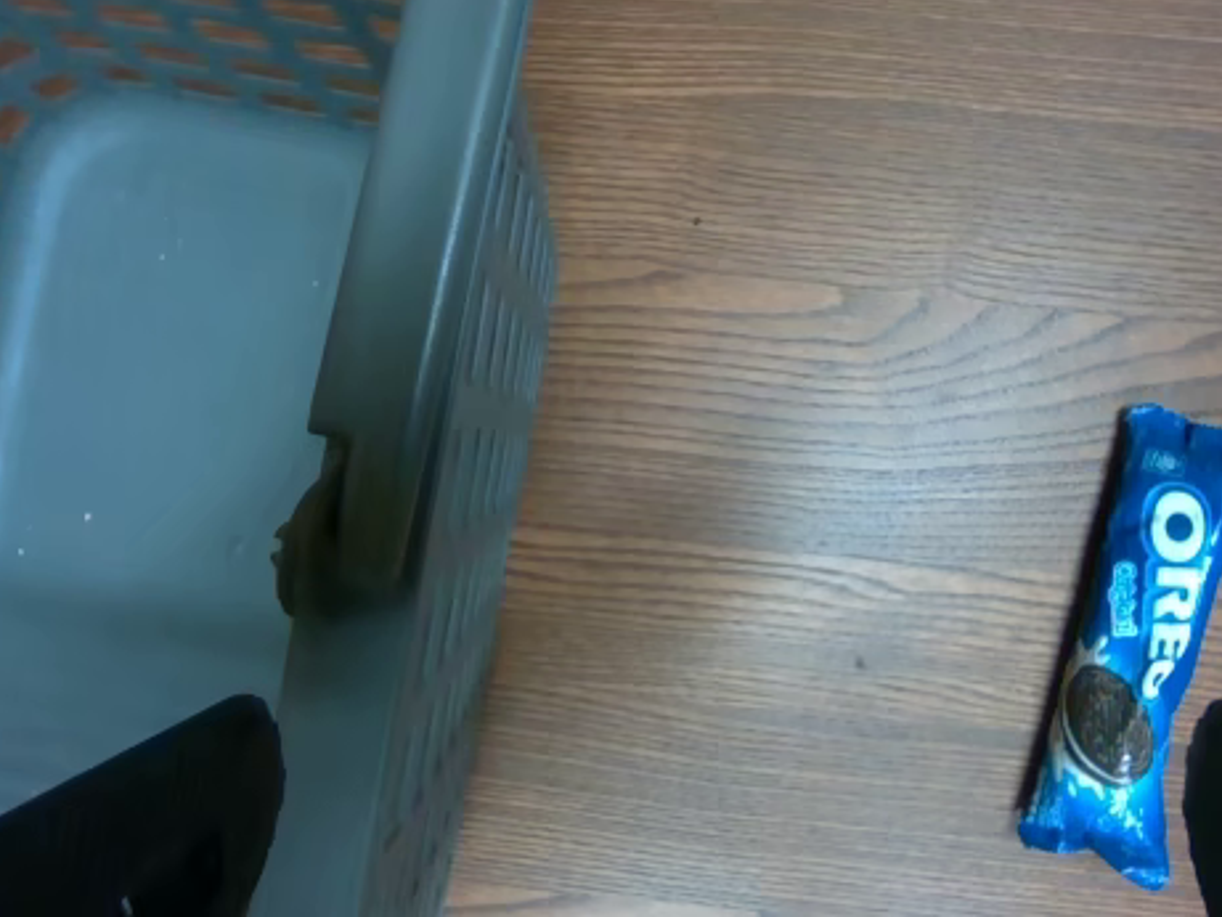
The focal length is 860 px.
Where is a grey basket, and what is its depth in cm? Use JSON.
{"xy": [144, 316], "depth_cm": 38.6}
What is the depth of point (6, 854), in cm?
6.2
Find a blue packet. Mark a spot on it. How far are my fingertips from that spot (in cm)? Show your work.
Where the fingertips would meet: pixel (715, 747), depth ≈ 9.5 cm
Blue packet: pixel (1199, 475), depth ≈ 36.3 cm
Ahead = object depth - fingertip depth = 36.3 - 9.5 = 26.8 cm
Right of the fingertips ≈ 20.3 cm
Down from the fingertips ≈ -2.0 cm
Distance = √(ahead² + right² + down²) = √(26.8² + 20.3² + (-2.0)²) = 33.7 cm
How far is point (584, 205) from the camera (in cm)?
39.7
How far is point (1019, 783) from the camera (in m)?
0.393
